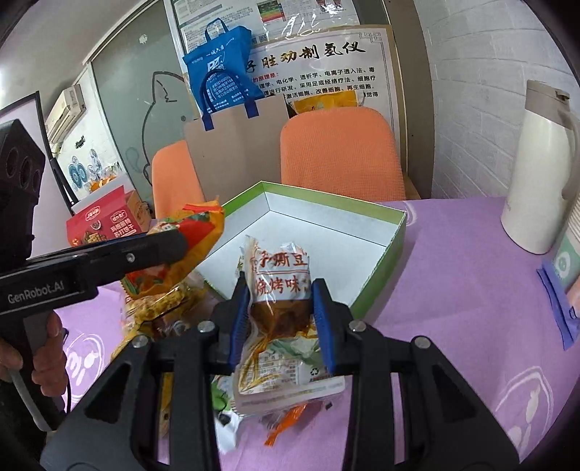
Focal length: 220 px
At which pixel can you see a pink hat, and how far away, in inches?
There isn't a pink hat in this view.

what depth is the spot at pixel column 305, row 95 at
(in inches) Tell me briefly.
Its depth is about 32.4 in.

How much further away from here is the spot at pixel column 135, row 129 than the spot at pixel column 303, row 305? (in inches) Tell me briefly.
by 40.3 in

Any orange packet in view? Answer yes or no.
Yes

